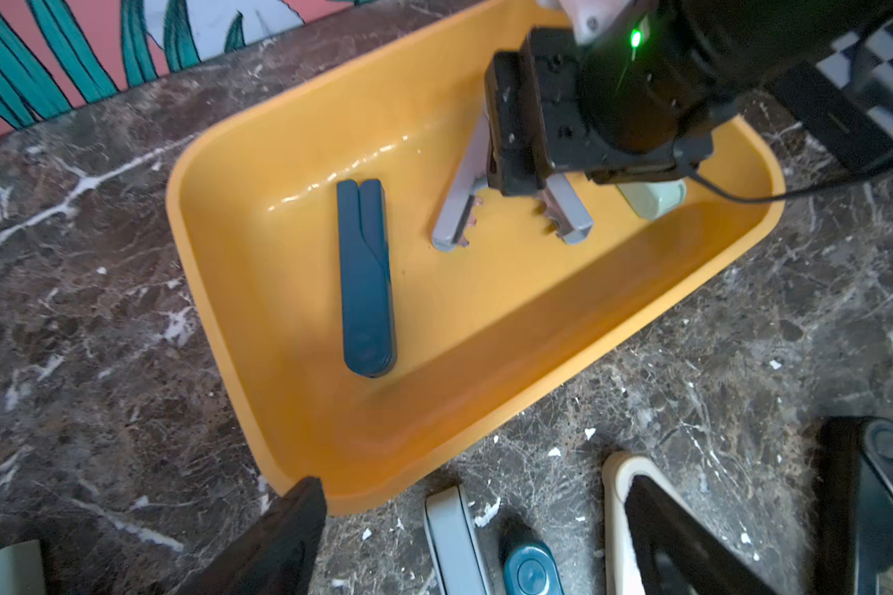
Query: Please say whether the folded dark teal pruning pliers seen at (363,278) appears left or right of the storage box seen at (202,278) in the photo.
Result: Right
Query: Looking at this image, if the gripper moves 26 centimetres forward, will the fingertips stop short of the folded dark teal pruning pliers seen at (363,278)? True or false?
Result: False
